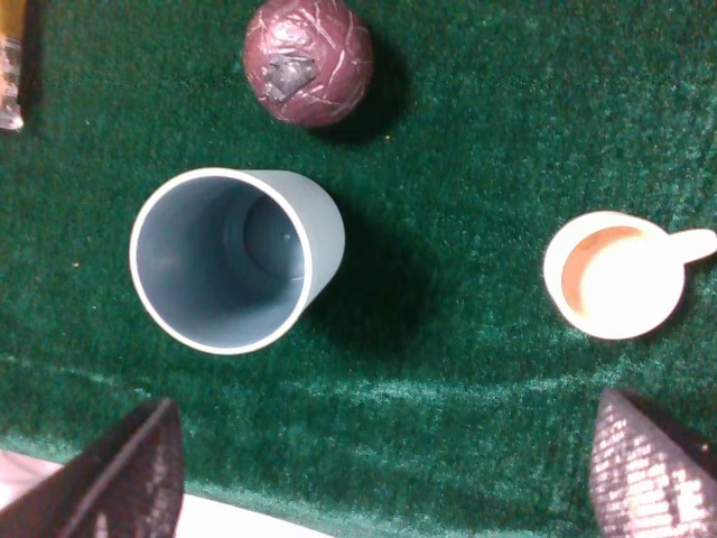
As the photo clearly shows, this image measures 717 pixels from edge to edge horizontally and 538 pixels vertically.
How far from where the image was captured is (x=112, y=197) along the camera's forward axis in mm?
374

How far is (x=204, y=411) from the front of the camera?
15.30 inches

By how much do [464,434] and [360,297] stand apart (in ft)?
0.306

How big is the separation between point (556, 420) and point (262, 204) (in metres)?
0.192

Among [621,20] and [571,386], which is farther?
[571,386]

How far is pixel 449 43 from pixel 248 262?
0.497 ft

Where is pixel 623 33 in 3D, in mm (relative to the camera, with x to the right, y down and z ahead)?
(124, -112, 327)

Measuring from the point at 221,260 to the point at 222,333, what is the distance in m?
0.068

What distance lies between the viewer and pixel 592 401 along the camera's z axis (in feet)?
1.174

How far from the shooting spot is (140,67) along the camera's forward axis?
35.9cm

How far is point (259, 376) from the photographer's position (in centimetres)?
38.0

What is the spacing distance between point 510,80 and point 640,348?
15.0 centimetres

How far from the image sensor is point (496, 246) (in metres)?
0.350

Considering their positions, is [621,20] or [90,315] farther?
[90,315]

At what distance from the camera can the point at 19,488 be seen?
421 mm

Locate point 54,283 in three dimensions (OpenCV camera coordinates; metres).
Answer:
(-0.172, 0.007, 0.387)

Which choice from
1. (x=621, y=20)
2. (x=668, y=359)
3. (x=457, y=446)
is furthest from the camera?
(x=457, y=446)

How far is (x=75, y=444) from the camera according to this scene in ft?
1.326

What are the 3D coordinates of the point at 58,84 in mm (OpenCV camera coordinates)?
(-161, -99, 367)

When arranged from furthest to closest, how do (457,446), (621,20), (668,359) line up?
1. (457,446)
2. (668,359)
3. (621,20)

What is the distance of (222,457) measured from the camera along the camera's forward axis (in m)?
0.392

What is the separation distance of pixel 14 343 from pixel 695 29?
396mm

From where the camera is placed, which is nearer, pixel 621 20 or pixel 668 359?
pixel 621 20
